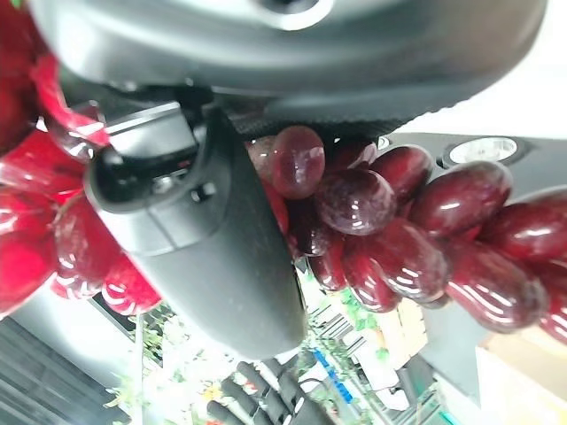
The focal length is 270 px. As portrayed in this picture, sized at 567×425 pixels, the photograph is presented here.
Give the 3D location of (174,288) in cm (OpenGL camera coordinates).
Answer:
(-2.7, -1.7, -6.7)

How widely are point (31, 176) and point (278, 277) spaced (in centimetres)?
8.2

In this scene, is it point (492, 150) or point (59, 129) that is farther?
point (492, 150)

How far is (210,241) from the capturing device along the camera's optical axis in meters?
0.060

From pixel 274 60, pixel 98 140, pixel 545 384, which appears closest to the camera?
pixel 274 60

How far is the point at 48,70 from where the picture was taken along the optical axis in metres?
0.065

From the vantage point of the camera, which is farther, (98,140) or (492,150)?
(492,150)

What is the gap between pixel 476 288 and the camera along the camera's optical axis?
0.286ft

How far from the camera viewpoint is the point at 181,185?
0.174 feet

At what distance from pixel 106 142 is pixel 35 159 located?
28 millimetres

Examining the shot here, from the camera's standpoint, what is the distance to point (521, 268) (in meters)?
0.087

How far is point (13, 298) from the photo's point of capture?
0.083 metres

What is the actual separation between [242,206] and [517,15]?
6.1 centimetres

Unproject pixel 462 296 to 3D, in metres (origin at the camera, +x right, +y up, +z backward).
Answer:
(0.061, -0.025, -0.090)

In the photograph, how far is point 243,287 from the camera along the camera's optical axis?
0.231 feet

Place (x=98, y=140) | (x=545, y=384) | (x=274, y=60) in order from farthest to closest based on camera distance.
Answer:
(x=545, y=384) → (x=98, y=140) → (x=274, y=60)

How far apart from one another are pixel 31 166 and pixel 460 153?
0.804m

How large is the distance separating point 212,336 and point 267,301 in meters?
0.020

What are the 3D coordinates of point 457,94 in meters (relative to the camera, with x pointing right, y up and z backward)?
(0.037, 0.027, -0.057)

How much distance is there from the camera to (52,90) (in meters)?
0.066

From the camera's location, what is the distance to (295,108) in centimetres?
6.2

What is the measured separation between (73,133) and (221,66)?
0.055 meters

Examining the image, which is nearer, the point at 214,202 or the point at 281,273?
the point at 214,202
